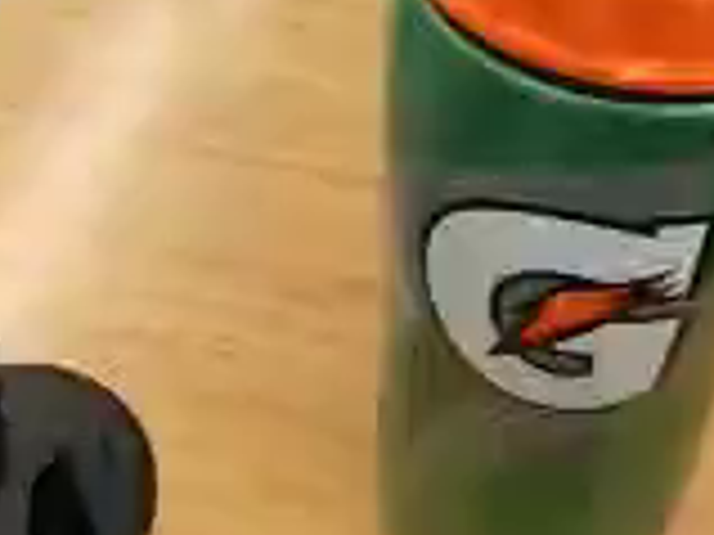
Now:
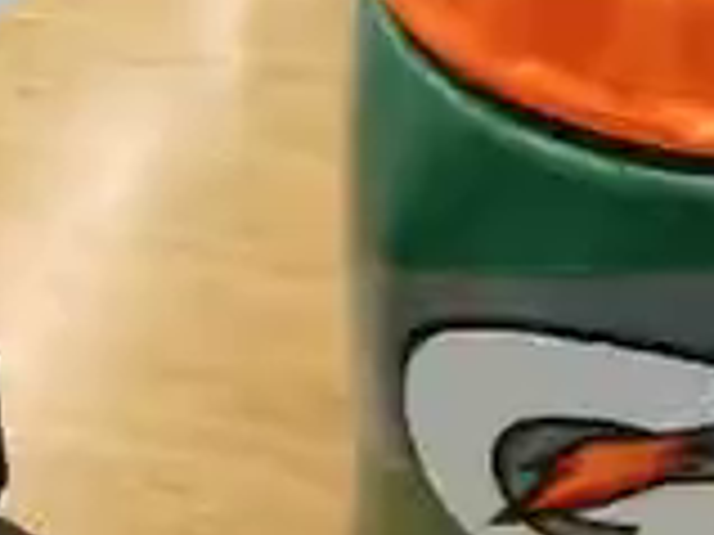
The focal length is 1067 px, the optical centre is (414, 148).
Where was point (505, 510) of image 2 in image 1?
[498, 344]
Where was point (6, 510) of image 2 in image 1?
[84, 374]
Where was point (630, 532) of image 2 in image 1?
[589, 360]
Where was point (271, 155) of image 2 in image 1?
[301, 74]
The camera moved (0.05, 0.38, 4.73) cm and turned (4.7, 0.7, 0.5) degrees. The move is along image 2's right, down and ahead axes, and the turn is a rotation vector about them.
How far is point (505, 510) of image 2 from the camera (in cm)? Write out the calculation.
Match in image 1: (498, 344)
Lens distortion: small
Corrected for the turn = (498, 344) rotated by (-4.7, -0.7, -0.5) degrees = (488, 435)
Parallax in y = 435 − 510 = -75 px
Pixels from centre = 435 − 148 = 287 px
Depth = (focal length × move down − pixels from centre × move ahead) / parallax = (1067 × 0.38 − 287 × 4.73) / (-75) = (405.46 − 1357.51) / (-75) = -952.05 / (-75) = 12.7 cm
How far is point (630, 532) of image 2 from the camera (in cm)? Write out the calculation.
Match in image 1: (589, 360)
Lens distortion: small
Corrected for the turn = (589, 360) rotated by (-4.7, -0.7, -0.5) degrees = (581, 451)
Parallax in y = 451 − 532 = -81 px
Pixels from centre = 451 − 148 = 303 px
Depth = (focal length × move down − pixels from centre × move ahead) / parallax = (1067 × 0.38 − 303 × 4.73) / (-81) = (405.46 − 1433.19) / (-81) = -1027.73 / (-81) = 12.7 cm
